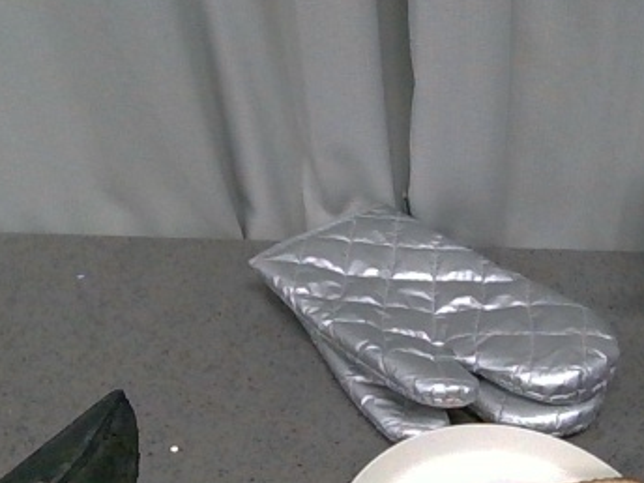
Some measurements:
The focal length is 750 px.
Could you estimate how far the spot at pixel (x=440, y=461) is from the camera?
0.454 m
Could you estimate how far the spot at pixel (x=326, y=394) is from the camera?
0.518 m
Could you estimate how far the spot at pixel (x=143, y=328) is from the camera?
0.584 m
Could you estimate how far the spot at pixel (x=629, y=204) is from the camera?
0.647 m
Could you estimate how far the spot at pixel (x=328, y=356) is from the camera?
0.531 m
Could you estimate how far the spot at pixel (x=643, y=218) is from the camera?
0.652 m
